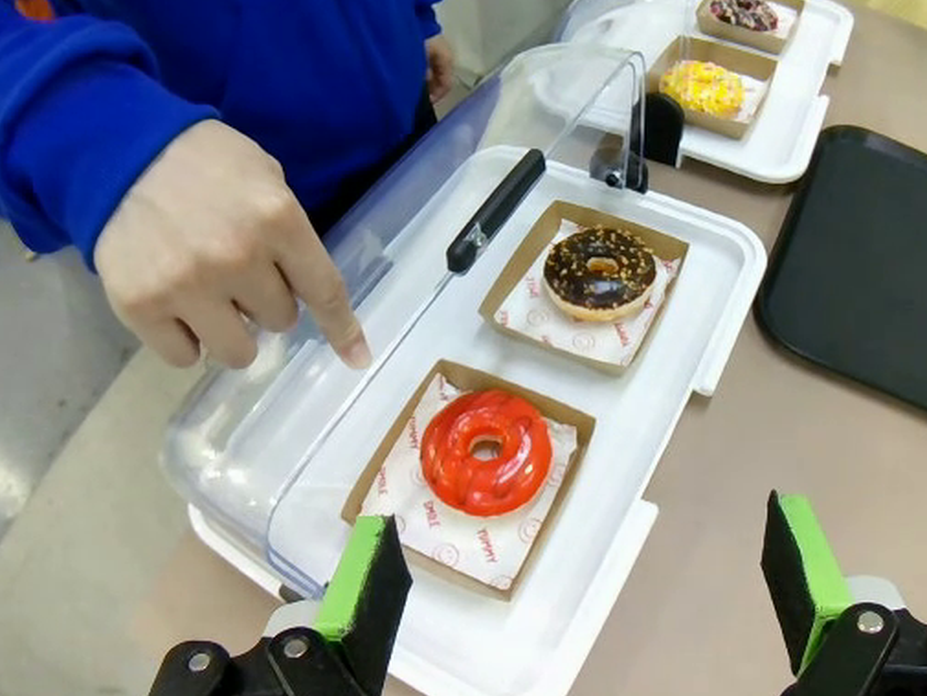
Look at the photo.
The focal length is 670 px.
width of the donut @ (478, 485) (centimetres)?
8.8 cm.
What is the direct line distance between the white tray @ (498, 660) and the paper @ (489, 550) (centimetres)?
7.8 cm.
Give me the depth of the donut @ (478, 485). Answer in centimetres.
43.0 cm.
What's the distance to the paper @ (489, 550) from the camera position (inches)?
17.3 in.
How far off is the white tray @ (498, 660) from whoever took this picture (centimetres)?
39.2 cm.
